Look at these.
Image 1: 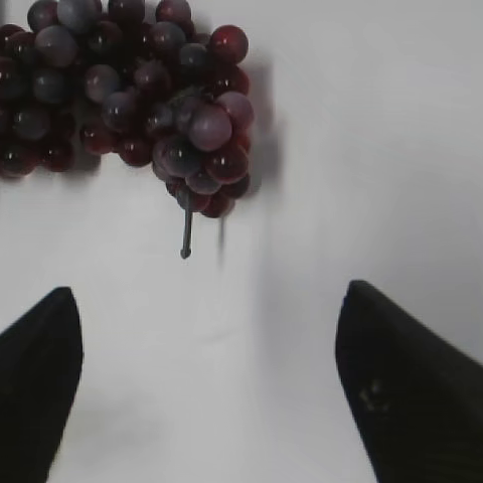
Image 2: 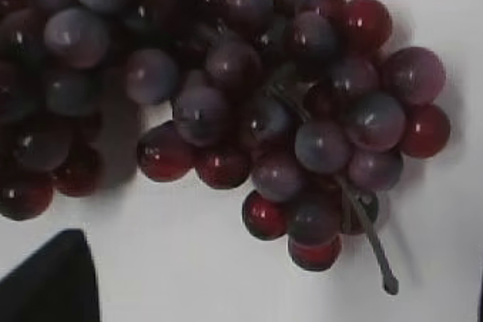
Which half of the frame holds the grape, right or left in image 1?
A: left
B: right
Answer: A
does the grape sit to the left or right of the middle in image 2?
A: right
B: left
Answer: A
